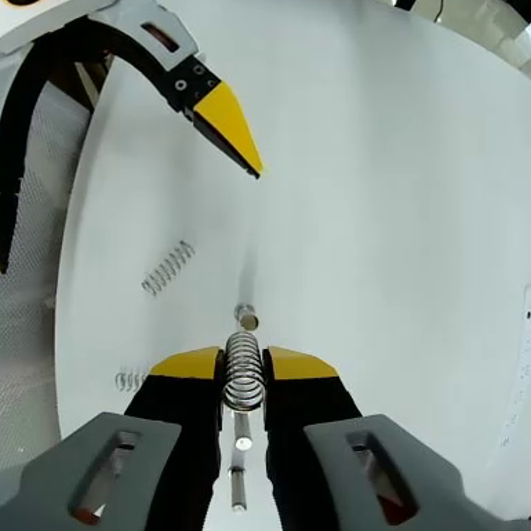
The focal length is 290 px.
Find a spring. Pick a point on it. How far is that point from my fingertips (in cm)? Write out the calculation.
Where the fingertips would meet: at (242, 356), depth ≈ 12.5 cm
Spring: at (168, 269), depth ≈ 24.0 cm
Ahead = object depth - fingertip depth = 24.0 - 12.5 = 11.5 cm
Right of the fingertips ≈ -5.8 cm
Down from the fingertips ≈ -2.3 cm
Total distance = sqrt(ahead^2 + right^2 + down^2) = sqrt(11.5^2 + (-5.8)^2 + (-2.3)^2) = 13.1 cm
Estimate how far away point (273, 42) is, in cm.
29.9
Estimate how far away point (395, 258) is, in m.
0.248
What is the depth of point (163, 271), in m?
0.240
